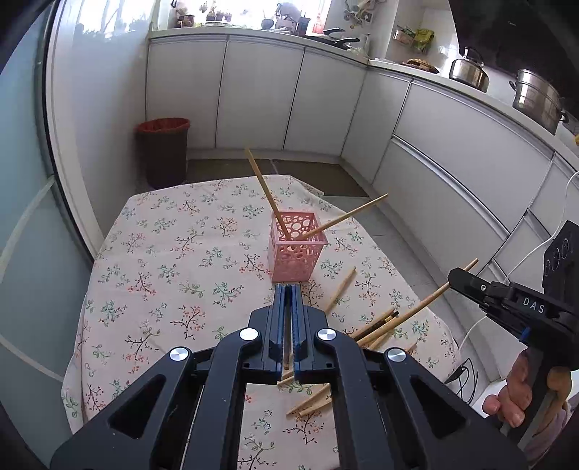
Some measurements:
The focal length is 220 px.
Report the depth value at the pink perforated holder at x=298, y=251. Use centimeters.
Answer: 32.2 cm
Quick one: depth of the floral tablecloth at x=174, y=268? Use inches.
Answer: 13.7 in
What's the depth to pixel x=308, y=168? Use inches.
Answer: 52.7 in
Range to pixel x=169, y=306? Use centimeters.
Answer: 29.5 cm
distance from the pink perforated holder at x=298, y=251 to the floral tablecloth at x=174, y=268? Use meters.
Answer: 0.217 m
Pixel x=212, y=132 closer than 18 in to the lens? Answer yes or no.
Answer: no
